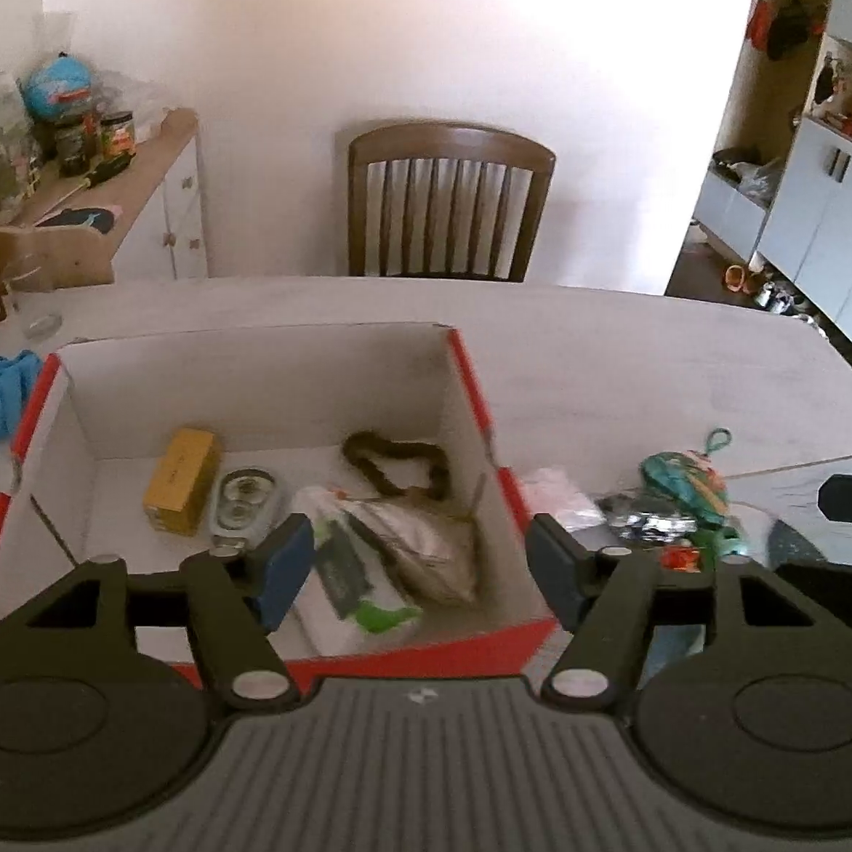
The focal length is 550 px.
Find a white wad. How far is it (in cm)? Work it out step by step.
Location: (552, 492)
Opposite edges: (530, 473), (582, 529)
Size in the image = √((582 - 530)² + (529 - 473)²) = 76 px
Physical size ≈ 5.6 cm
Depth = focal length × physical size / size in the image = 550 × 5.6 / 76 = 40.5 cm
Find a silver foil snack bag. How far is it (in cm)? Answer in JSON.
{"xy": [428, 542], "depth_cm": 29.0}
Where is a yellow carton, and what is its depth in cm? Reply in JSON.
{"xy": [180, 480], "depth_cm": 33.0}
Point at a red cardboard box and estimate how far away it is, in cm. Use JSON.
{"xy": [501, 492], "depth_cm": 27.4}
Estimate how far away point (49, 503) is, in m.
0.27
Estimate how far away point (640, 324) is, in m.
0.59
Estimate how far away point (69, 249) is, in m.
0.52
